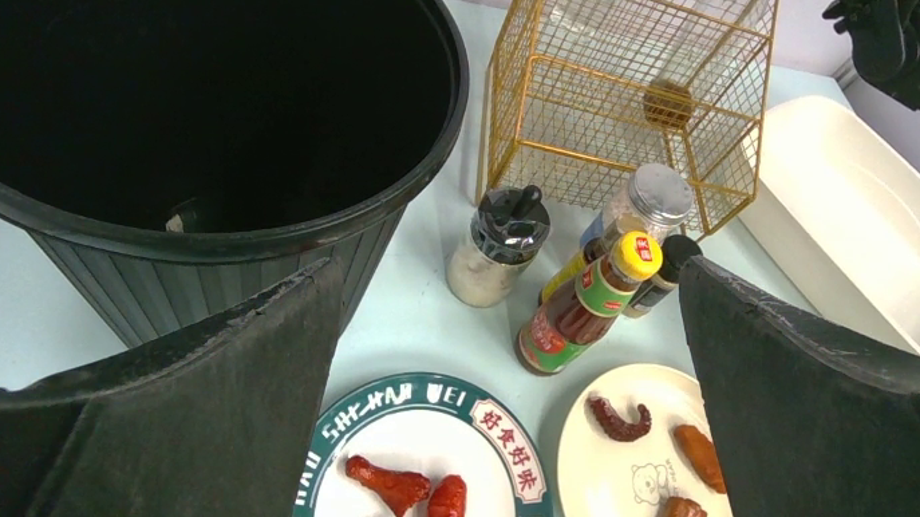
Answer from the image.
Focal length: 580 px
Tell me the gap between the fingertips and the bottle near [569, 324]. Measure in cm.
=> 31.0
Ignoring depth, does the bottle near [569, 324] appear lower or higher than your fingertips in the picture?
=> lower
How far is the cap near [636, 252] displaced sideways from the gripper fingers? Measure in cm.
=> right: 8.2
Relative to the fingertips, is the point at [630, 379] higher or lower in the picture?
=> lower
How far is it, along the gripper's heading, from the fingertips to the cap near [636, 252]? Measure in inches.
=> 5.5
